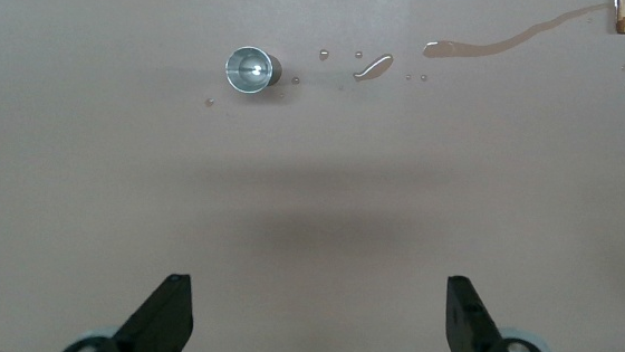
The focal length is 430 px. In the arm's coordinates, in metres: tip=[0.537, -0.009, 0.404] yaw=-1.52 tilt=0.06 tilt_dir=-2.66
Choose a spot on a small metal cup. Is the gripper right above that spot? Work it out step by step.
Small metal cup: pixel (251, 68)
Going straight down, the gripper lands at: (333, 122)
Error right in the image ≈ -0.085 m
Error up in the image ≈ 0.074 m
Image right, in the arm's axes = (cos(yaw), sin(yaw)) = (cos(-1.52), sin(-1.52)) = (0.051, -0.999)
Image up, in the arm's axes = (-sin(yaw), cos(yaw)) = (0.999, 0.051)
Move = error right * image right + error up * image up = -0.085 * (0.051, -0.999) + 0.074 * (0.999, 0.051) = (0.070, 0.089) m
New position = tip + move = (0.537, -0.009) + (0.070, 0.089) = (0.607, 0.080) m
Length of the move = sqrt(0.070^2 + 0.089^2) = 0.113 m
Lined up (within 0.02 m)? 0.113 >= 0.02, so no
